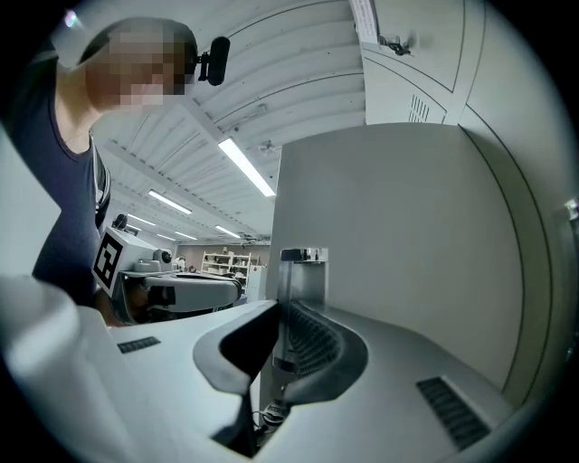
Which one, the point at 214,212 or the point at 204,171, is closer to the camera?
the point at 204,171

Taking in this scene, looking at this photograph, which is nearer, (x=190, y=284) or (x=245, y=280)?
(x=190, y=284)

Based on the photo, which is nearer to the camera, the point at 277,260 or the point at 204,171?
the point at 277,260

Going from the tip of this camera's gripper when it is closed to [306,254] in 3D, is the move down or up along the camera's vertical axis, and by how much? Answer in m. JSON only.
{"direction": "up", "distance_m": 0.036}

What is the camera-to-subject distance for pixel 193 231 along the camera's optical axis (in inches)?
178.78

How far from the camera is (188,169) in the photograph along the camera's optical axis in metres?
2.120

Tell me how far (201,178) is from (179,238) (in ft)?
12.666

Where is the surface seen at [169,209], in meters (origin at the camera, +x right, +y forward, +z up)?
(-3.693, 3.504, 0.760)

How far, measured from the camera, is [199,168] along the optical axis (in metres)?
2.121

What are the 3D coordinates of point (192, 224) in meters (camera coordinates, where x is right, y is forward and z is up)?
(-3.233, 4.129, 0.299)

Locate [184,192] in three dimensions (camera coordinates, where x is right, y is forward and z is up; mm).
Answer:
(-2417, 2705, 971)

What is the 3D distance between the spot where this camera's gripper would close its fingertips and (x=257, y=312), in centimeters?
2.6

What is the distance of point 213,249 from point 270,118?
5147 millimetres

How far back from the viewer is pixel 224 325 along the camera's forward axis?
0.059 metres

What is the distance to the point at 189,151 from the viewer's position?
1.742 meters

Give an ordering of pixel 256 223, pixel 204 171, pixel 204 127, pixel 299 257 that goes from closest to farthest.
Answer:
pixel 299 257 → pixel 204 127 → pixel 204 171 → pixel 256 223

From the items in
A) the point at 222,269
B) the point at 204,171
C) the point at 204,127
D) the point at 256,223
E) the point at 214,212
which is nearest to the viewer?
the point at 204,127

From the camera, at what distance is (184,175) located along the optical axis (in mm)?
2271

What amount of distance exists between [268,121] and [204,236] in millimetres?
4676

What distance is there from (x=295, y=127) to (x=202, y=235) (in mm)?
4866

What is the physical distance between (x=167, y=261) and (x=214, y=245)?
18.906ft

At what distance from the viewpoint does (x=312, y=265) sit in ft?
0.359

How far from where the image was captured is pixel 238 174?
2.284 meters

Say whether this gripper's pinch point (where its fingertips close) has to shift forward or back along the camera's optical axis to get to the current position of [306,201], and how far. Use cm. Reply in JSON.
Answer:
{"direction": "forward", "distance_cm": 2.0}

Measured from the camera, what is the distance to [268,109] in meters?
1.240

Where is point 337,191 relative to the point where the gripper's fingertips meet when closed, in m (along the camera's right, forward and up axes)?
(0.052, 0.009, 0.091)

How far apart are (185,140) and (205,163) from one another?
1.723 ft
